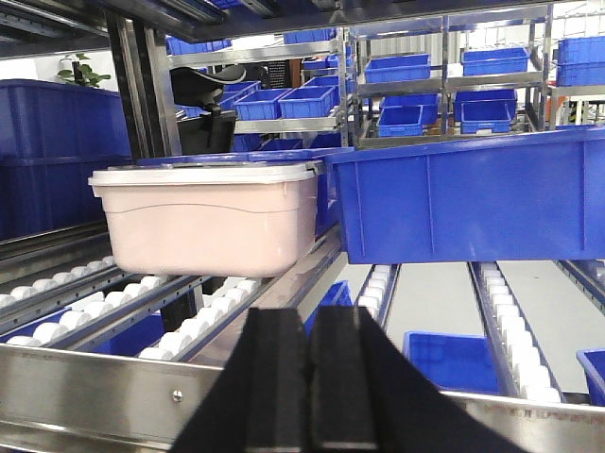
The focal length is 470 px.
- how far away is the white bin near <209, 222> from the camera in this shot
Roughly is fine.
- ~632 mm
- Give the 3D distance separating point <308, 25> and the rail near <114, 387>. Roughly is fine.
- ~847 mm
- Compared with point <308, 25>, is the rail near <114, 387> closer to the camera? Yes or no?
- yes
